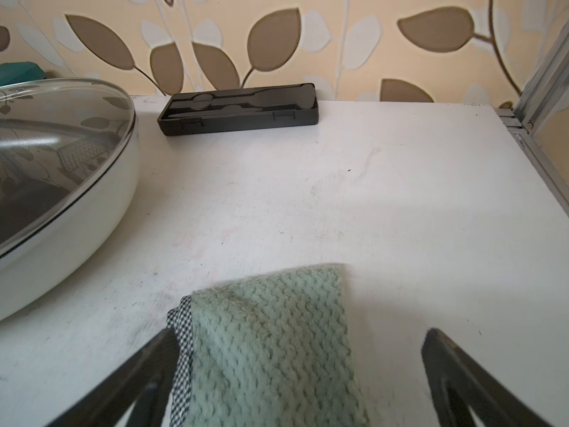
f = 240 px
The spot at pixel (285, 313) lies at roughly 18.0 centimetres from the camera.
The camera depth at the spot at pixel (80, 394) is 17.8 centimetres.
From where the picture was taken, the spot at pixel (217, 269) is about 22.7 centimetres away.
Seen from the camera, the spot at pixel (87, 189) lies at a depth of 18.8 centimetres.
The spot at pixel (339, 282) appears at a camera distance of 19.0 centimetres.
